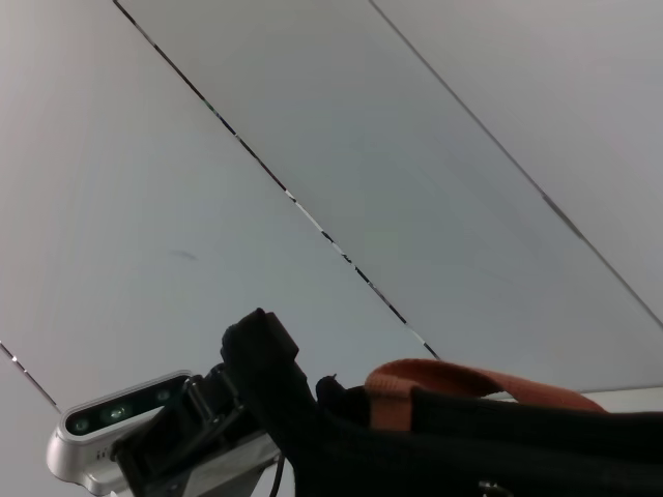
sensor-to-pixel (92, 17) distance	87.0 centimetres
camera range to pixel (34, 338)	76.9 centimetres
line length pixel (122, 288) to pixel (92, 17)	38.0 centimetres
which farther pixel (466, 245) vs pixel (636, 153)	pixel (466, 245)
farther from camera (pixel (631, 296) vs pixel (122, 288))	pixel (122, 288)
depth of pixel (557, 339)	65.2 centimetres
